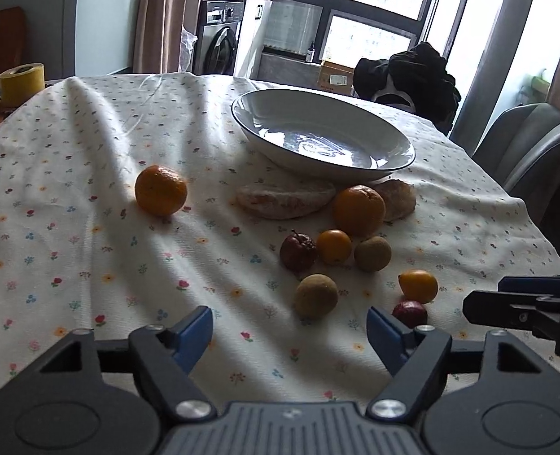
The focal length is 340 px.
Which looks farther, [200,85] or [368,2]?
[368,2]

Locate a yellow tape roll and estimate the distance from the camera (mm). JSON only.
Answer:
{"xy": [22, 82], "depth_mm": 351}

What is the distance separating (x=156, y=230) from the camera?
0.22 m

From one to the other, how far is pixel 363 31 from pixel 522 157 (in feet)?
6.85

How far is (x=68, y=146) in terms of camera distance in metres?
0.29

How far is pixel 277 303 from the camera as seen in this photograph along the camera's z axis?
0.20m

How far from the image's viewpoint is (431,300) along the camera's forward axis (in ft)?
0.71

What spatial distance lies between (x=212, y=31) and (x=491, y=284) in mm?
1806

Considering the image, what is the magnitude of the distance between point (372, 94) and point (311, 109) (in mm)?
957

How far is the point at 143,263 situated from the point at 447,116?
1.31 m

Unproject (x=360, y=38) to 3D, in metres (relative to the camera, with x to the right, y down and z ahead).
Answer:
(0.685, -1.641, 2.504)

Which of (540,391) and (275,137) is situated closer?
(540,391)

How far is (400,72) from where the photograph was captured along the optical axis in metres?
1.16

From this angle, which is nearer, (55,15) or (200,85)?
(200,85)

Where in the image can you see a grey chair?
(528, 143)

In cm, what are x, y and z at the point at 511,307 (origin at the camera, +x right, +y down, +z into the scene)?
(12.7, 4.4, 14.7)

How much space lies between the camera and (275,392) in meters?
0.15

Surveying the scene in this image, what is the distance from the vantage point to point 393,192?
0.30 meters

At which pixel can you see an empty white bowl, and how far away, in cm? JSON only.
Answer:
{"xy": [323, 136], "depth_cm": 39.8}

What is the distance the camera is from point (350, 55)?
2611 mm
